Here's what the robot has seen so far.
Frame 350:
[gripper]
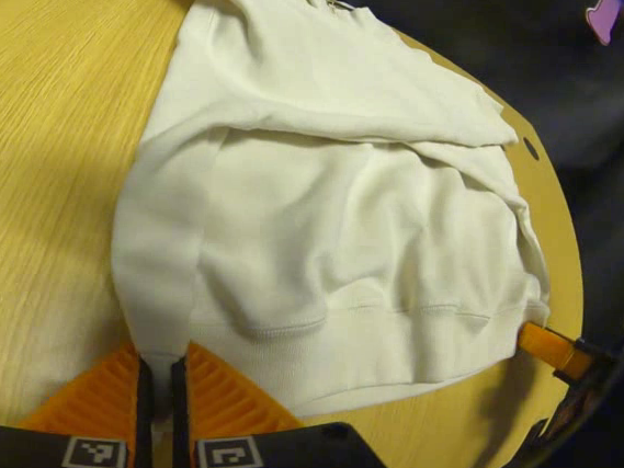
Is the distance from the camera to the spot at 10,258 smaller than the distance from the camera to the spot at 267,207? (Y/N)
Y
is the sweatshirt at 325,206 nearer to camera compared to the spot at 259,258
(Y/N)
N
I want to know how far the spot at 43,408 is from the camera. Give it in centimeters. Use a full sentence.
The camera sees the spot at 43,408 at a depth of 7.0 cm.
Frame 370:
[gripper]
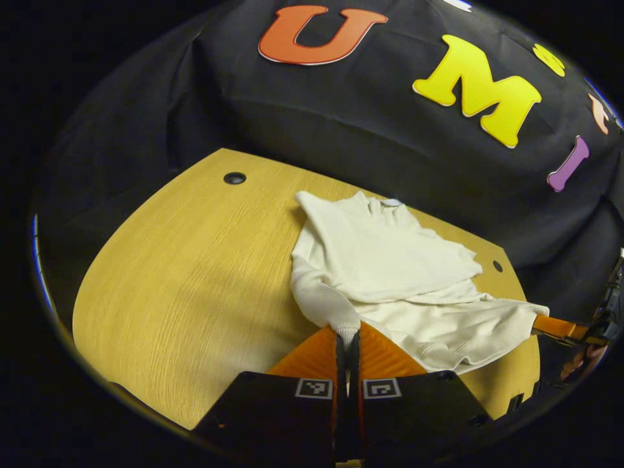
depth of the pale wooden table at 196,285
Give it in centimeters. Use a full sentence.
The pale wooden table at 196,285 has a depth from the camera of 24.8 cm.
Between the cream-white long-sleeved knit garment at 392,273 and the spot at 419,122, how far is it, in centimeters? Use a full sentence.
The distance of the spot at 419,122 from the cream-white long-sleeved knit garment at 392,273 is about 42.7 cm.
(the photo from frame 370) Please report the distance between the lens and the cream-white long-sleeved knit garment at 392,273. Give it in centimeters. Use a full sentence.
The distance between the lens and the cream-white long-sleeved knit garment at 392,273 is 31.7 cm.
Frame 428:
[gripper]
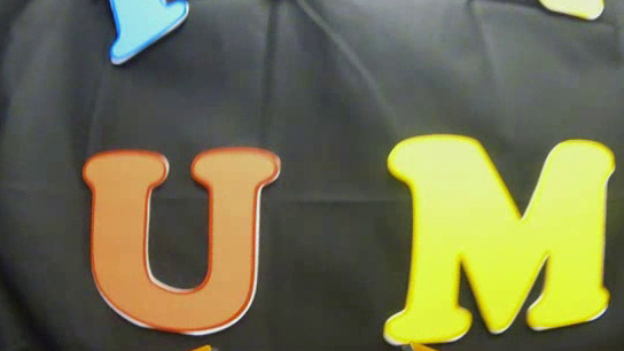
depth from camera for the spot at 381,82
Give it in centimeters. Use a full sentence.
In camera coordinates, the spot at 381,82 has a depth of 48.4 cm.
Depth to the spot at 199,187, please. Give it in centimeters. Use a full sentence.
The camera is separated from the spot at 199,187 by 49.7 cm.
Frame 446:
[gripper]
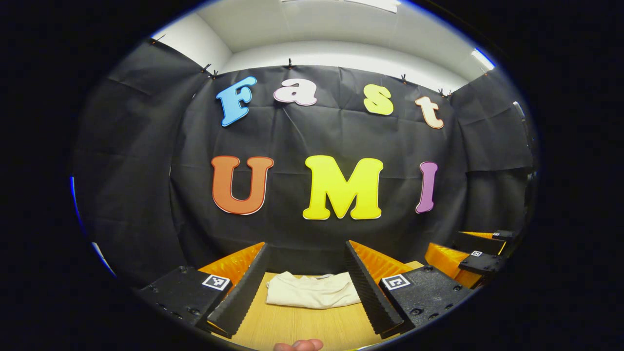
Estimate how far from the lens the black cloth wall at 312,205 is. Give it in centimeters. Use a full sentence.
From the viewpoint of this photo, the black cloth wall at 312,205 is 63.1 cm away.
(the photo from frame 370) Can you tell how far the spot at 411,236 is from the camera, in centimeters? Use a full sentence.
The depth of the spot at 411,236 is 40.5 cm.
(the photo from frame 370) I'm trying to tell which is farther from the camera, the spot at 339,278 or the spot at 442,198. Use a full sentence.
Comparing the spot at 442,198 and the spot at 339,278, the more distant object is the spot at 442,198.
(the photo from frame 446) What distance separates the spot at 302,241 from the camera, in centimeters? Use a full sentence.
The estimated depth of the spot at 302,241 from the camera is 62.7 cm.
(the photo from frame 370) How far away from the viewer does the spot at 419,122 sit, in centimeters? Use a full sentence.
The spot at 419,122 lies at roughly 40.3 cm from the camera.
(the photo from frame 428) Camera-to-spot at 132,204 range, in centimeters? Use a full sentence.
Measured from the camera, the spot at 132,204 is 49.5 cm away.
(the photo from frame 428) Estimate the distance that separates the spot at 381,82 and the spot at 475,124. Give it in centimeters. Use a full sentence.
The actual distance between the spot at 381,82 and the spot at 475,124 is close to 14.3 cm.
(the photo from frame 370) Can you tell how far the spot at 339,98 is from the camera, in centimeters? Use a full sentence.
Along the camera's viewing axis, the spot at 339,98 is 41.5 cm out.
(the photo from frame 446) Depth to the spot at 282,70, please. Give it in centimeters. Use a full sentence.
From the lens, the spot at 282,70 is about 65.5 cm away.
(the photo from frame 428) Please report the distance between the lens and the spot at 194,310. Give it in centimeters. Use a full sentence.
The spot at 194,310 lies at roughly 46.4 cm from the camera.
